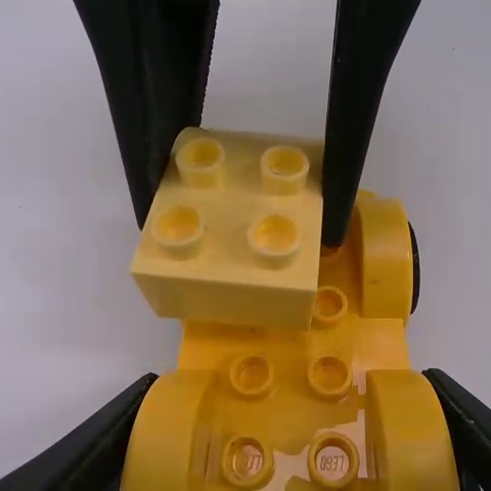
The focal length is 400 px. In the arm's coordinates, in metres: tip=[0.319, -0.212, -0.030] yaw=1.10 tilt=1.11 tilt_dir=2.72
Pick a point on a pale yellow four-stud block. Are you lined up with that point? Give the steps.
Pale yellow four-stud block: pixel (237, 220)
Spot straight below the gripper: (295, 394)
Offset right in the picture ~ -0.008 m
Offset up in the picture ~ 0.020 m
Picture right, in the arm's axes = (cos(yaw), sin(yaw)) = (cos(1.10), sin(1.10)) = (0.454, 0.891)
Picture up, in the arm's axes = (-sin(yaw), cos(yaw)) = (-0.891, 0.454)
Move = offset right * picture right + offset up * picture up = -0.008 * (0.454, 0.891) + 0.020 * (-0.891, 0.454) = (-0.021, 0.002) m
New position = tip + move = (0.319, -0.212) + (-0.021, 0.002) = (0.298, -0.210) m
Distance to move = sqrt((-0.021)**2 + 0.002**2) = 0.021 m
Lined up (within 0.02 m)? 0.021 >= 0.02, so no
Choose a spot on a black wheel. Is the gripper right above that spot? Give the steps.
Black wheel: pixel (415, 268)
Spot straight below the gripper: (295, 394)
Offset right in the picture ~ 0.030 m
Offset up in the picture ~ 0.024 m
Picture right, in the arm's axes = (cos(yaw), sin(yaw)) = (cos(1.10), sin(1.10)) = (0.454, 0.891)
Picture up, in the arm's axes = (-sin(yaw), cos(yaw)) = (-0.891, 0.454)
Move = offset right * picture right + offset up * picture up = 0.030 * (0.454, 0.891) + 0.024 * (-0.891, 0.454) = (-0.008, 0.038) m
New position = tip + move = (0.319, -0.212) + (-0.008, 0.038) = (0.311, -0.174) m
Distance to move = sqrt((-0.008)**2 + 0.038**2) = 0.039 m
Lined up (within 0.02 m)? 0.039 >= 0.02, so no
